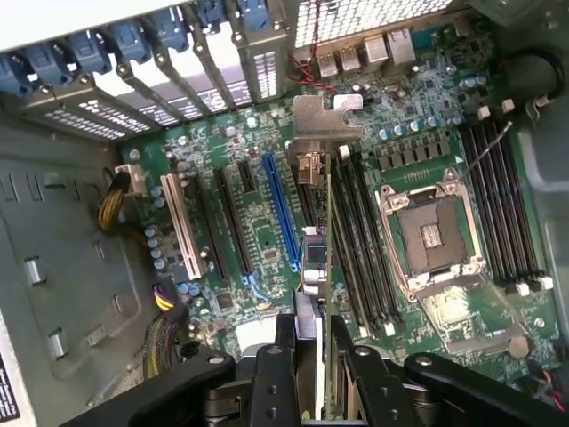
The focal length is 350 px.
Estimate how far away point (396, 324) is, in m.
0.29
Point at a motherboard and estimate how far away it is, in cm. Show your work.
Pixel: (421, 221)
Edges: (156, 282), (529, 189)
Apparent size = sqrt((529 - 156)**2 + (282 - 189)**2) = 384 px
True size ~ 32.3 cm
Distance from the camera = focal length * true size / apparent size = 350 * 32.3 / 384 = 29.4 cm
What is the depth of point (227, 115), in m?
0.29
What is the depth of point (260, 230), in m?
0.29
